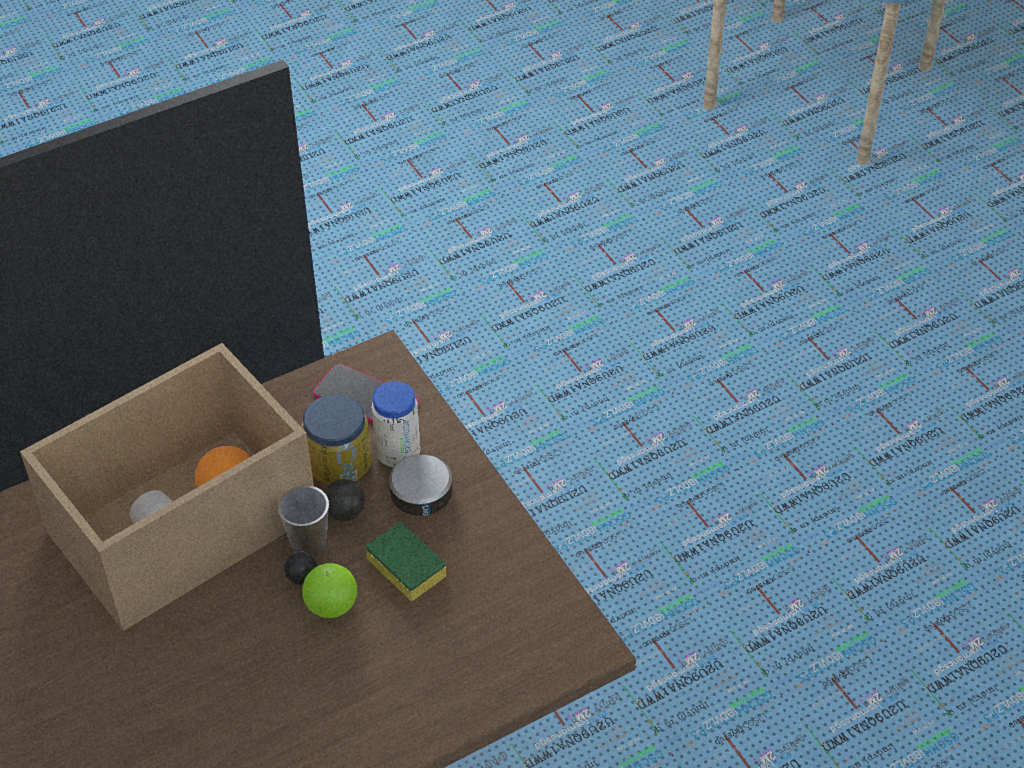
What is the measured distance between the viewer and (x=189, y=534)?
2.197 meters

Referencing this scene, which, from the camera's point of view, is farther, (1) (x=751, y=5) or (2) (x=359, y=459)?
(1) (x=751, y=5)

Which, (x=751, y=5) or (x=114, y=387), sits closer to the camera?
(x=114, y=387)

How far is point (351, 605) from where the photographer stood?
7.293 feet

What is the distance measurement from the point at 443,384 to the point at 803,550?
2.568ft

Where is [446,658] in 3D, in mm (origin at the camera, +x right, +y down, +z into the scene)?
(-83, 346, 2201)

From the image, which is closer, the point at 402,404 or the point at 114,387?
the point at 402,404

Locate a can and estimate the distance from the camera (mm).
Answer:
(420, 485), 2341 mm

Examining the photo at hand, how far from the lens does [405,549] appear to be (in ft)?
7.474

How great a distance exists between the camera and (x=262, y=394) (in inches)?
89.36

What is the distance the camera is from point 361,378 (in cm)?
250.5

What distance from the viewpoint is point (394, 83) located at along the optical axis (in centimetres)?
409.1

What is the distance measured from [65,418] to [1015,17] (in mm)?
2598

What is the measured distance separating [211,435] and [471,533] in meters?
0.393

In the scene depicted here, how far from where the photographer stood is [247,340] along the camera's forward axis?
9.567 feet

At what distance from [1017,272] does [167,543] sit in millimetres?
2153

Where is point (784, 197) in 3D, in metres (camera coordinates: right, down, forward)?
(0.597, -0.408, 3.827)

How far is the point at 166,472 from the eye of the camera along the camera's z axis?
2.398 metres
